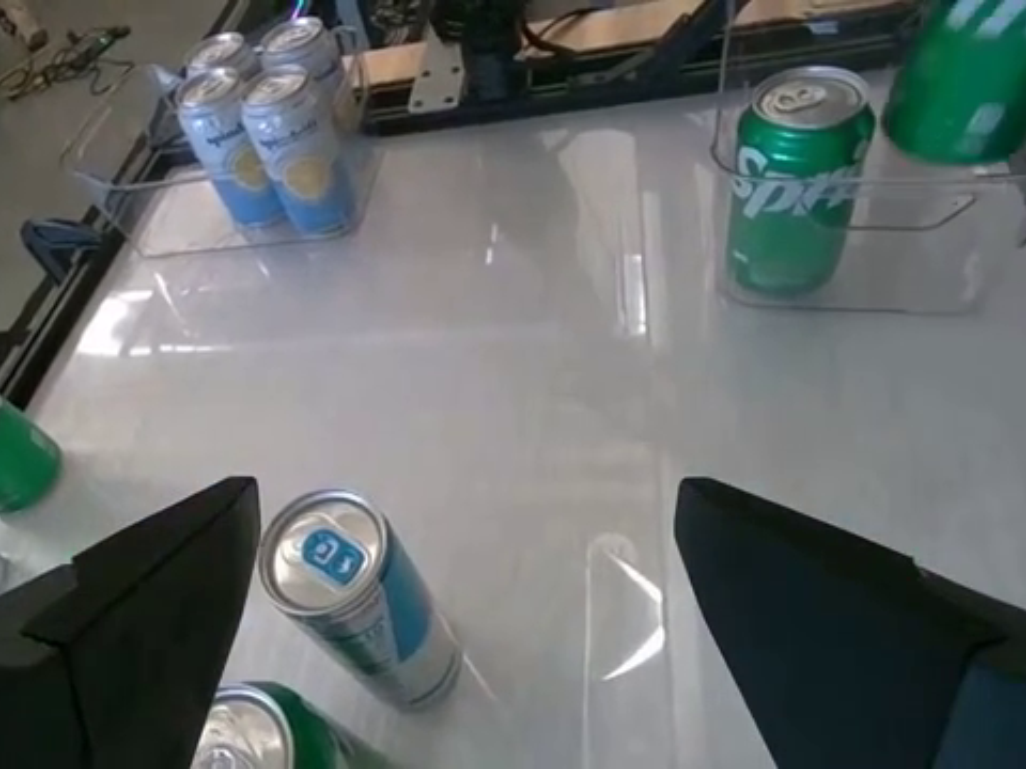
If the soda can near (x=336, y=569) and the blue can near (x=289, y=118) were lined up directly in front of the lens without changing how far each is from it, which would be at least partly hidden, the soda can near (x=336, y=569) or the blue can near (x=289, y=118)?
The blue can
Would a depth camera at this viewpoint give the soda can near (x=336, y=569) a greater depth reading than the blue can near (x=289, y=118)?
No
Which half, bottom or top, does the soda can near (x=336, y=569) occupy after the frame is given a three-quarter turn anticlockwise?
Top
